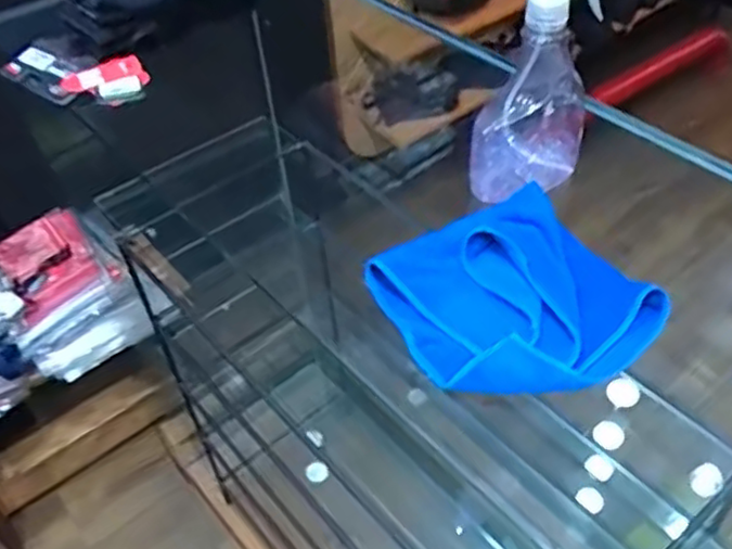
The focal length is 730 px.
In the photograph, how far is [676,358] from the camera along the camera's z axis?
6.710 ft

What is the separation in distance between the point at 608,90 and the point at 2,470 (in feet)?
7.080

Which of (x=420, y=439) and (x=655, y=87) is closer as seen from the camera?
(x=420, y=439)

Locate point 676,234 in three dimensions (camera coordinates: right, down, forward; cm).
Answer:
(99.8, -12.7, 232.0)

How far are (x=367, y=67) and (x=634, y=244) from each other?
902 mm

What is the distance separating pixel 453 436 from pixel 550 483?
26.3cm

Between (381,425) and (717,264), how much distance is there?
1284 millimetres

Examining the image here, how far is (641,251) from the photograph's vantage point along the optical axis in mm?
1991

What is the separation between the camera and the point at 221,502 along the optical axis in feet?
5.328

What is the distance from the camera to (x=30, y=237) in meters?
1.496

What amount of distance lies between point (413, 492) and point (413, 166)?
0.820m

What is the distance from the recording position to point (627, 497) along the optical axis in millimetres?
1652

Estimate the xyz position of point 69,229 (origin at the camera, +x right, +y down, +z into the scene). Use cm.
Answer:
(-59.2, -9.0, 149.4)

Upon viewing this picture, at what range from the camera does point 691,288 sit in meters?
2.010

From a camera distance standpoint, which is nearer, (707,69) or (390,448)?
(390,448)

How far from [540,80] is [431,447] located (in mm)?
1411

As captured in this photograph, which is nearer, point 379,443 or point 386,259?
point 386,259

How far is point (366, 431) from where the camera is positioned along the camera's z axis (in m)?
1.840

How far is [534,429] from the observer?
71.98 inches

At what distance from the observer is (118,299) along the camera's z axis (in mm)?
1388

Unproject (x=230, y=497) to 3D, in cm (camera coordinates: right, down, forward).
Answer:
(-29.3, 48.3, 159.9)

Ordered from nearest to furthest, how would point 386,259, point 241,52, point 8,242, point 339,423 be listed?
1. point 386,259
2. point 241,52
3. point 8,242
4. point 339,423

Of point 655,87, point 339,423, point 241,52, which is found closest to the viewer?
point 241,52
